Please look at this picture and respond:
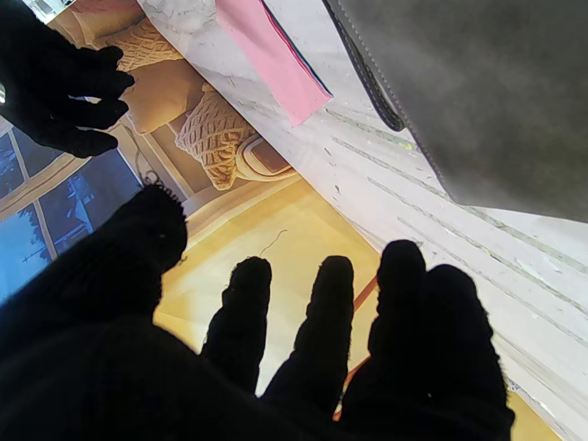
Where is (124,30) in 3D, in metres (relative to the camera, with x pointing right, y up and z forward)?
(-0.463, 0.519, 0.887)

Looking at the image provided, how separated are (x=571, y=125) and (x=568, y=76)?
0.021 meters

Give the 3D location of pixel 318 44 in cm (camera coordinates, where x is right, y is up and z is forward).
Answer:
(1.8, 12.7, 24.3)

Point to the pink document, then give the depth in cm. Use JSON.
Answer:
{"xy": [271, 55], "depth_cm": 32.1}

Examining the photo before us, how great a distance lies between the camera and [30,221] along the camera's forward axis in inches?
26.38

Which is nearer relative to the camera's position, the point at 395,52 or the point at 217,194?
the point at 395,52

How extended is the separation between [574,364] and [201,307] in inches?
18.75

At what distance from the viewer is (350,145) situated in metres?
0.332

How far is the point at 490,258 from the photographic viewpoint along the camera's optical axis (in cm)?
27.8

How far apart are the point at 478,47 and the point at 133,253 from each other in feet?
0.489

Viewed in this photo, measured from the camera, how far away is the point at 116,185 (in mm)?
684

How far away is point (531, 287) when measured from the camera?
25.7cm

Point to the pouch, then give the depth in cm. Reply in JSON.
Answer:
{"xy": [511, 98], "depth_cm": 14.3}

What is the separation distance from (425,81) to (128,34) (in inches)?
38.38

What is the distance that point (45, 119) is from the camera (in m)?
0.235

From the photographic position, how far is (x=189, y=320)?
0.553 meters

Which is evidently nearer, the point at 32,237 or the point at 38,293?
the point at 38,293

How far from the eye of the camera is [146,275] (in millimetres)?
69

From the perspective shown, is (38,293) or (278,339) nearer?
(38,293)
